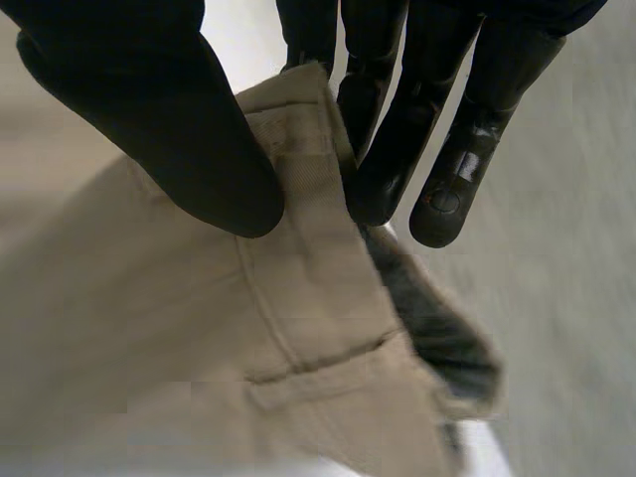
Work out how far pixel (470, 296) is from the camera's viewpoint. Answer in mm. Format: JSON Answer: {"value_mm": 637}
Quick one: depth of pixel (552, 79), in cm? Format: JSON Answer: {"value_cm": 58.2}
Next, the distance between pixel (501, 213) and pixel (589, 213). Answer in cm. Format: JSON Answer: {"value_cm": 11.6}
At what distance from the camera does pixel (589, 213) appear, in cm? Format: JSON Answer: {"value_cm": 54.9}
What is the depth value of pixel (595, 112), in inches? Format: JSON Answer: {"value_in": 21.6}
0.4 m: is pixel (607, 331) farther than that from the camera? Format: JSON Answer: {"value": true}
